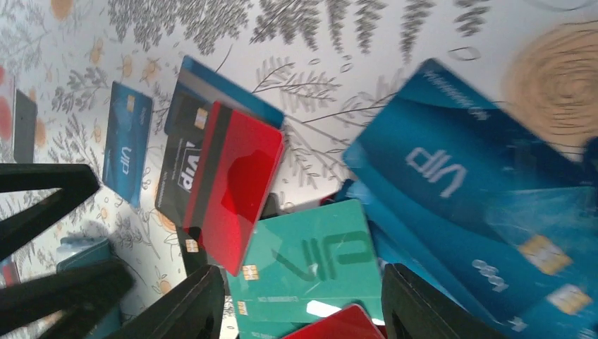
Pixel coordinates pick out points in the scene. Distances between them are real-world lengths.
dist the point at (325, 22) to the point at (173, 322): 12.9 centimeters
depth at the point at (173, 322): 6.2 centimeters
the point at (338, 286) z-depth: 13.8 centimeters
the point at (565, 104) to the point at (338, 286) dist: 10.8 centimeters
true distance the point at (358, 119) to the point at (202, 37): 11.0 centimeters
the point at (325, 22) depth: 13.6 centimeters
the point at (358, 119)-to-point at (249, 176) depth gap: 3.0 centimeters
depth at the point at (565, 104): 9.6 centimeters
